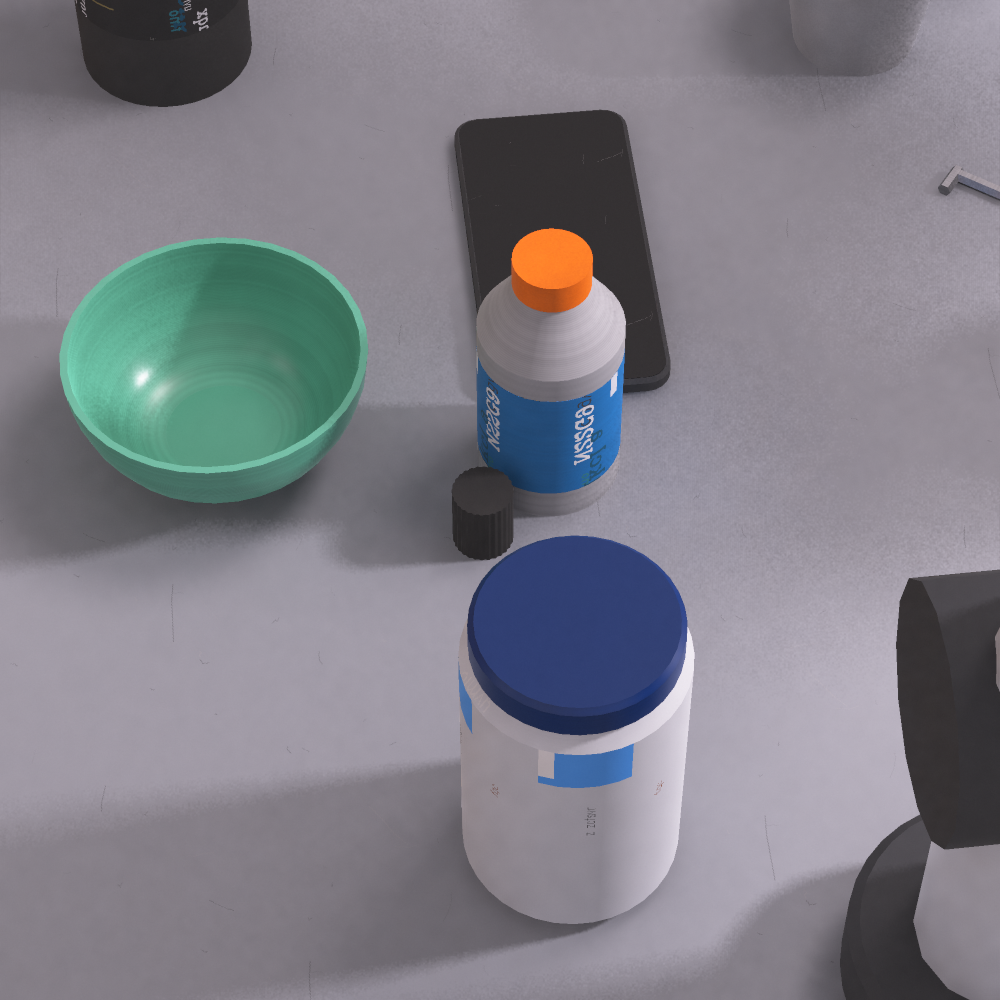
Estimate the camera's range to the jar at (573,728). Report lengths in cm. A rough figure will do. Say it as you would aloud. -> ninety-four centimetres
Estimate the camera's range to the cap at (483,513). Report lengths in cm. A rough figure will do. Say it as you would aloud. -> one hundred eleven centimetres
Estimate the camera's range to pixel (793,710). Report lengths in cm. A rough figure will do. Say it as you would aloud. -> one hundred nine centimetres
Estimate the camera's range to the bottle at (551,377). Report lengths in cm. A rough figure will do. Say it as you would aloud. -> one hundred eight centimetres
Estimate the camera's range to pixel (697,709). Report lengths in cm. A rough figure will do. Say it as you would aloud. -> one hundred nine centimetres
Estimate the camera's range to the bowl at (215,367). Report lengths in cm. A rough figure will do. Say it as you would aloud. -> one hundred nineteen centimetres
